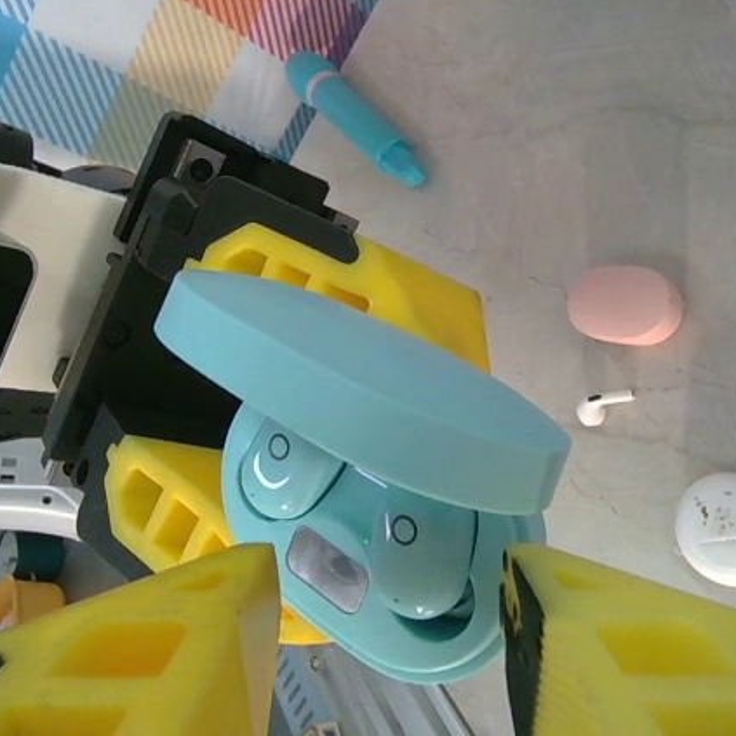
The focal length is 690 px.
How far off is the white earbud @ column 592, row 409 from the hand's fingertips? about 30.5 cm
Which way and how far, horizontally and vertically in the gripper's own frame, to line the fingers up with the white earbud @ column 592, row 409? right by 11.5 cm and down by 13.7 cm
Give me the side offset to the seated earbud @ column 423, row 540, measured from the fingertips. right by 0.5 cm
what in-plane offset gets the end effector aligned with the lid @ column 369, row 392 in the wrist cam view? left by 0.2 cm and up by 3.3 cm
